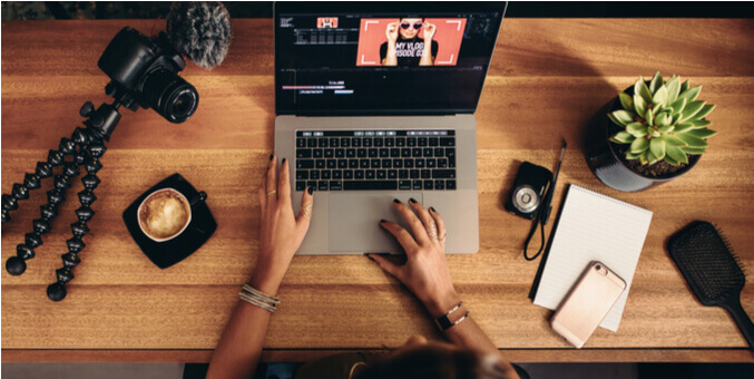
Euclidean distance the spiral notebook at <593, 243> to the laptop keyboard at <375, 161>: 384 mm
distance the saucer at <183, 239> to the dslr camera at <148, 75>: 259 mm
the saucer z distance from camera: 763 mm
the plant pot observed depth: 732 mm
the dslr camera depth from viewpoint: 718 mm
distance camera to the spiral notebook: 784 mm
